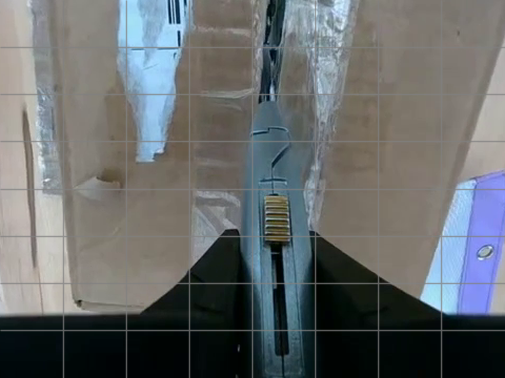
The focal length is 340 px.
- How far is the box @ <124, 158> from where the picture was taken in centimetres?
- 13.4 cm.
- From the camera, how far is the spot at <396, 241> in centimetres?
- 15.5 cm.
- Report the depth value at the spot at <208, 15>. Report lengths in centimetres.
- 12.2 cm.
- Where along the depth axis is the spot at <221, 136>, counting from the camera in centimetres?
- 13.5 cm.
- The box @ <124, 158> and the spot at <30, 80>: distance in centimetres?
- 17.1 cm.
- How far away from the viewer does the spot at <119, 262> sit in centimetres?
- 14.8 cm.
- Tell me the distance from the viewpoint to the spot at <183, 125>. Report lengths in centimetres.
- 13.3 cm.
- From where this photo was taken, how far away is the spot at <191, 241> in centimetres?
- 14.7 cm.
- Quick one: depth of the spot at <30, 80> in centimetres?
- 24.3 cm.
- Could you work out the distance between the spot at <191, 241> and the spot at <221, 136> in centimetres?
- 4.7 cm.
